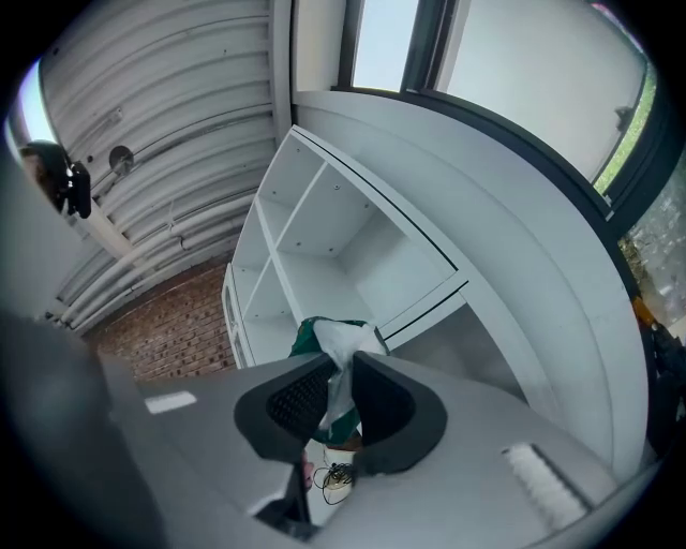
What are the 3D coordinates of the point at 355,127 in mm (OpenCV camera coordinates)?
(36, -529, 474)

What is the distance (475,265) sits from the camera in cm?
30.8

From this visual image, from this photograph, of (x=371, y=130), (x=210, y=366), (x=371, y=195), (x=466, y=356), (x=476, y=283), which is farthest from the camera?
(x=210, y=366)

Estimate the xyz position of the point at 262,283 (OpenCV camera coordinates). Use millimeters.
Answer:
(-266, 38, 482)

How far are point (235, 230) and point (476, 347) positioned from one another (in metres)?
1.611

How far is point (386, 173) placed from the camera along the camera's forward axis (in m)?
0.450

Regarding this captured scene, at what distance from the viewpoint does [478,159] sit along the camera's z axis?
0.224 metres

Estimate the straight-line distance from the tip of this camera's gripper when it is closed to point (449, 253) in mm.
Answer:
154

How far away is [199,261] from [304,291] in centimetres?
151.0

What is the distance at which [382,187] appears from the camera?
0.215 meters

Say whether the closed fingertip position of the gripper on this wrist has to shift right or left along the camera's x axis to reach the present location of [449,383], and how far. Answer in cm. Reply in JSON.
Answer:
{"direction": "right", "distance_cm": 5.5}

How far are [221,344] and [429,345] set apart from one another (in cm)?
124.7

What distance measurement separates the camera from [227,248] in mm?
1287

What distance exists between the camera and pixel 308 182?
589 mm

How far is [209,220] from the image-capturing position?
99.2 cm

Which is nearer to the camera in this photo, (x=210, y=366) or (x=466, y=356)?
(x=466, y=356)

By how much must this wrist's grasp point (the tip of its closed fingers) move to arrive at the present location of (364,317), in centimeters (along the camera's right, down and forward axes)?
(6.3, 7.8, 34.2)

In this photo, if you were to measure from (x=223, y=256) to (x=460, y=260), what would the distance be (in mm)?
1690

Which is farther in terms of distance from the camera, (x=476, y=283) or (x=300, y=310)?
(x=300, y=310)

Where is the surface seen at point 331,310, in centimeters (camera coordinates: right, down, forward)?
(-3.3, 9.4, 38.5)

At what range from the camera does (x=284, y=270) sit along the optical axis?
37.6cm

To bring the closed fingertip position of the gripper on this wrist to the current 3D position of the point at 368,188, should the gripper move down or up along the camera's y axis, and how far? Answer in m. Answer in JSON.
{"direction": "up", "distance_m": 0.179}

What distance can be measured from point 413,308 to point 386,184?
172 millimetres

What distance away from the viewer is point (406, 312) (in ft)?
0.622

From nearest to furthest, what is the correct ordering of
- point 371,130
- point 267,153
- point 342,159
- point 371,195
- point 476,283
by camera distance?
point 476,283 → point 371,195 → point 342,159 → point 371,130 → point 267,153

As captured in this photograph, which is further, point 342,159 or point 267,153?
point 267,153

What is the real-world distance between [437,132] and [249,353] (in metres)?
0.893
